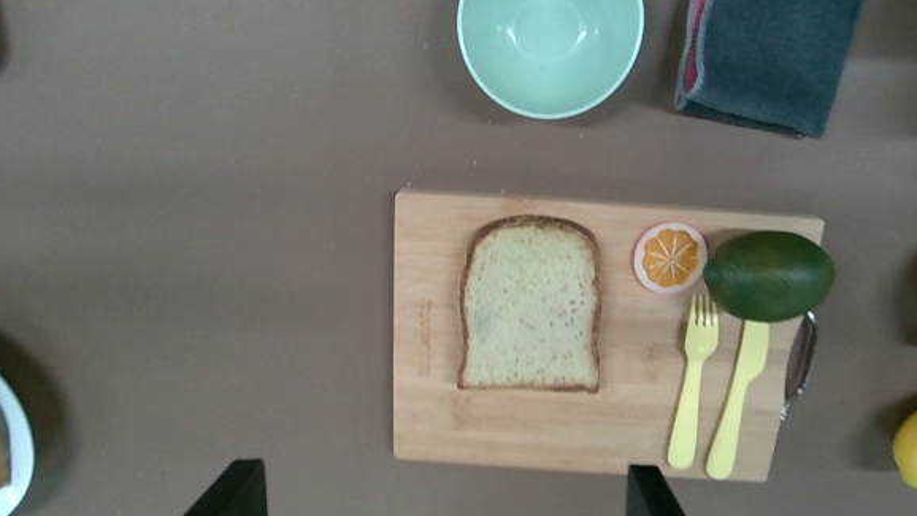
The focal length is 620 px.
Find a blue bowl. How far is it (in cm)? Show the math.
Position in the image: (549, 13)
Opposite edges: (457, 19), (643, 19)
Span in pixels = 643 - 457 = 186 px
Real span ~ 12.2 cm
Depth = focal length * real span / span in pixels = 620 * 12.2 / 186 = 40.7 cm
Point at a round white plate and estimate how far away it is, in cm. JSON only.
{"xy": [21, 473], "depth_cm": 54.0}
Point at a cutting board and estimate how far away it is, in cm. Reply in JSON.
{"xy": [613, 427], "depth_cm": 53.1}
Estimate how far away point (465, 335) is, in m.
0.51
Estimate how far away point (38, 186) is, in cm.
49.7
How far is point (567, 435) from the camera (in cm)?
53.6
